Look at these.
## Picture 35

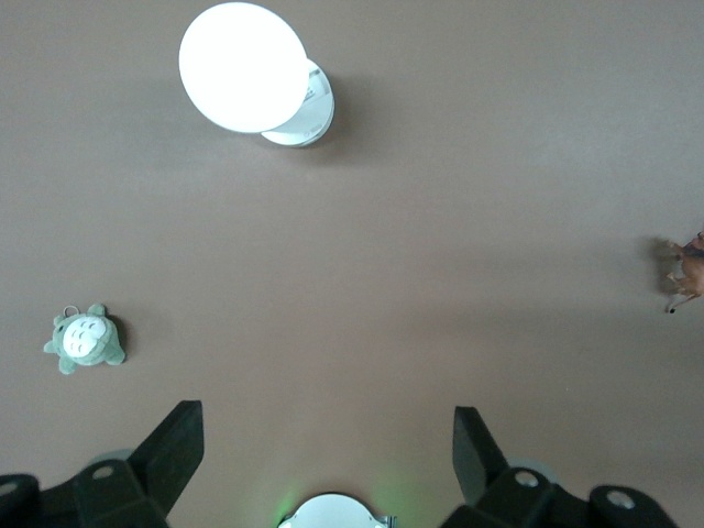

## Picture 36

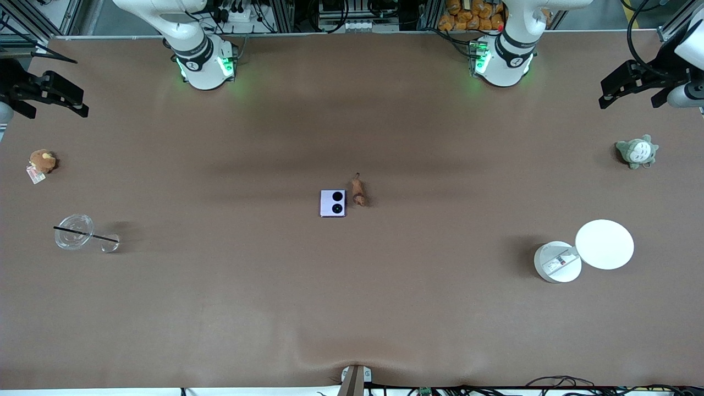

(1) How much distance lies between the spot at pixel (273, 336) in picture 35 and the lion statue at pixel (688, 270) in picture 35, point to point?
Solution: 61.0 centimeters.
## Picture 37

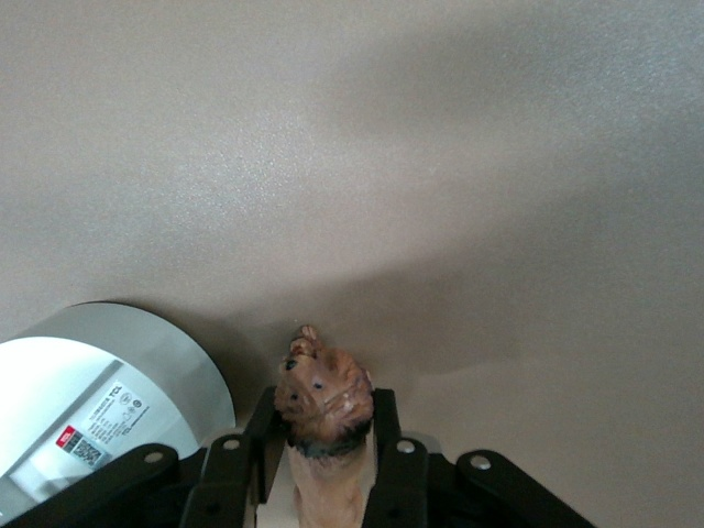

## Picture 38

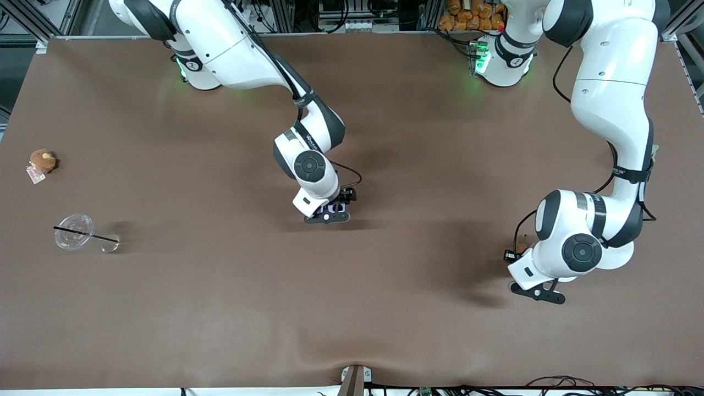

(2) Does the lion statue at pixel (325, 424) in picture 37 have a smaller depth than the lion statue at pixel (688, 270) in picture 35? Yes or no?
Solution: Yes.
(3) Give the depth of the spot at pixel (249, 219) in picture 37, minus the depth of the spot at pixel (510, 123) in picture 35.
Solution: -42.2 centimeters.
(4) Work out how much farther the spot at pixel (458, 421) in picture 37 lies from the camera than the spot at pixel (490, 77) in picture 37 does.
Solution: 4.5 centimeters.
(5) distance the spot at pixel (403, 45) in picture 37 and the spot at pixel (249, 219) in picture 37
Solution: 9.2 centimeters.
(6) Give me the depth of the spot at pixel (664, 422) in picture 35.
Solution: 67.9 centimeters.
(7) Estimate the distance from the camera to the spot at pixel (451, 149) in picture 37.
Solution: 16.6 centimeters.
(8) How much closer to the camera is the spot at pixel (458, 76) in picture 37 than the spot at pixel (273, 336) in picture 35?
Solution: 50.9 centimeters.
